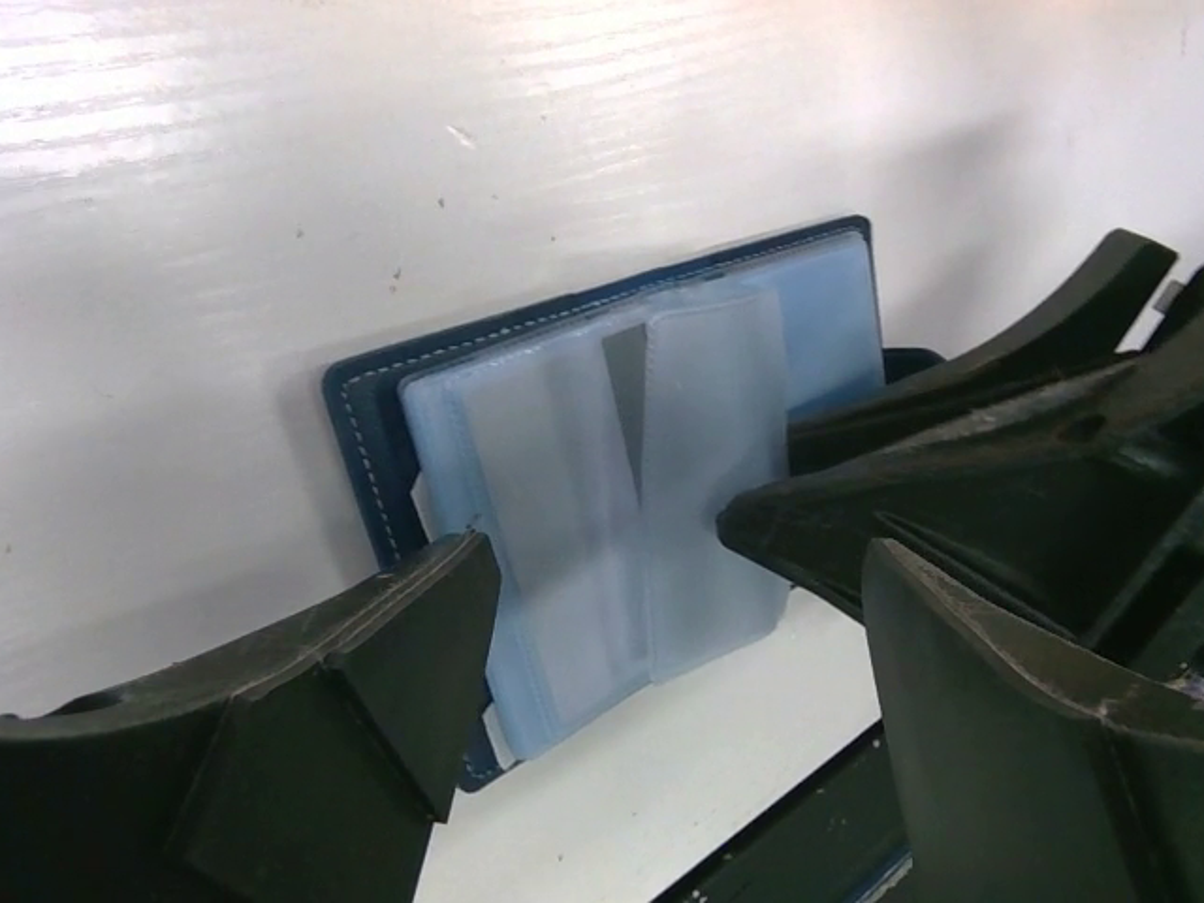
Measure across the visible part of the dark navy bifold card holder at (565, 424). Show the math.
Actual size ≈ 10.1 cm
Edge pixels: (590, 292), (704, 661)
Apparent size = √((704 − 590)² + (661 − 292)²) = 386 px
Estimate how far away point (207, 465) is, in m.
0.149
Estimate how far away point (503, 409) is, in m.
0.173
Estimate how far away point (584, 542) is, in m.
0.191
